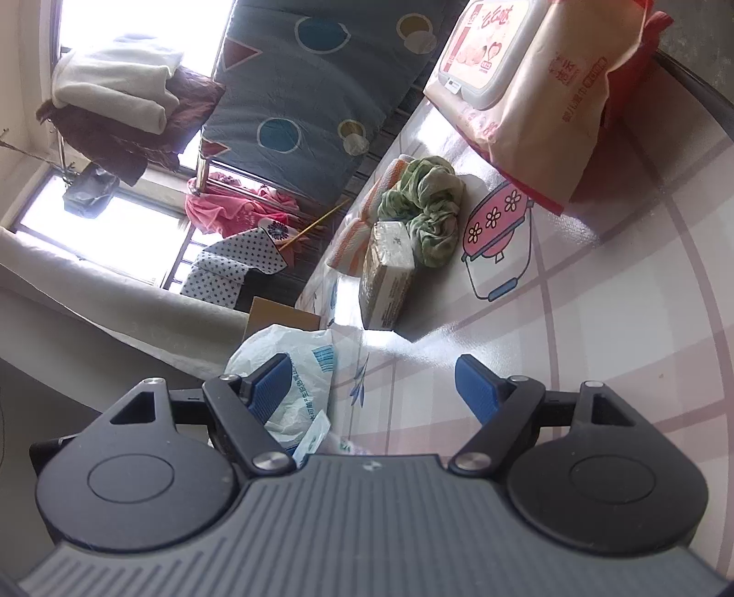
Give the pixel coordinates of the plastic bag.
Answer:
[298, 368]

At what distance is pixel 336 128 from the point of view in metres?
1.456

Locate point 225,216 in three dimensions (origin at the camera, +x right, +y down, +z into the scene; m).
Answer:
(-0.865, -0.381, 1.874)

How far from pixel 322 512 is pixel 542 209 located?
0.169 m

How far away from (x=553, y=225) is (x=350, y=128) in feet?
4.828

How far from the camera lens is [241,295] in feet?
4.504

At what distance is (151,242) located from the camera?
1.942 m

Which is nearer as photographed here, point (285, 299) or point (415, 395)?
point (415, 395)

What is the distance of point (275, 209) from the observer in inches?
79.03

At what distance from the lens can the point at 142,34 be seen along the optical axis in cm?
91.4

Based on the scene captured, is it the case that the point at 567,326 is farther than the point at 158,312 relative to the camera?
No

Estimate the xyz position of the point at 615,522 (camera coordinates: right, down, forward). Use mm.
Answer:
(38, 38, 34)

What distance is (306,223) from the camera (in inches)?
81.15

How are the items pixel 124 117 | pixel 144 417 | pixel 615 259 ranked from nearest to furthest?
pixel 144 417
pixel 615 259
pixel 124 117

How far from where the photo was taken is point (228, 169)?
1.676 meters

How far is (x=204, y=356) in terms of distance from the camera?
1.061 meters

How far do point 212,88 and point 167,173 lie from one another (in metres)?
1.178

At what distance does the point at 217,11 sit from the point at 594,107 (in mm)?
1672
